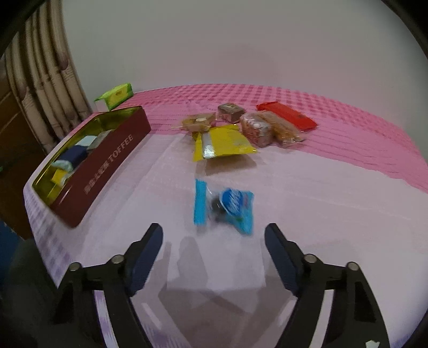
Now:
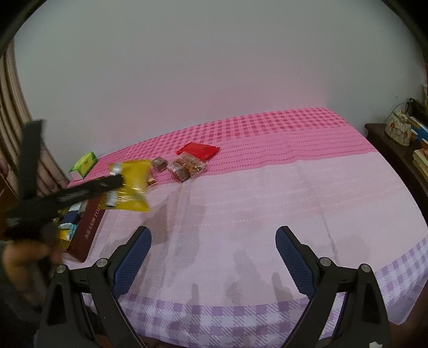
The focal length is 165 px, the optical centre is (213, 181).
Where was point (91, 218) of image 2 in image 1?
[104, 161]
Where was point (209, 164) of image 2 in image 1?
[307, 137]
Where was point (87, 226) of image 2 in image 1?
[92, 174]
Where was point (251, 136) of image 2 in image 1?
[349, 125]
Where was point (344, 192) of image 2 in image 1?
[427, 234]
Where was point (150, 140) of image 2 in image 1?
[210, 85]
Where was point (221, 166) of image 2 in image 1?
[326, 147]
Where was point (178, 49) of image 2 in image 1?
out of view
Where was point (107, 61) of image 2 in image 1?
out of view
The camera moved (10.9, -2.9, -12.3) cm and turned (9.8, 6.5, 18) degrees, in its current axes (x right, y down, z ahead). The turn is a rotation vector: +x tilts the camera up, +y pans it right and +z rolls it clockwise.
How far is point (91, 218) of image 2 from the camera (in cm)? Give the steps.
In image 1: (104, 161)
Lens distortion: too large to triangulate
Depth ≈ 30.0 cm
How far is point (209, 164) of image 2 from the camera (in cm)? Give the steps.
In image 1: (307, 137)
Lens distortion: too large to triangulate
Depth ≈ 36.9 cm
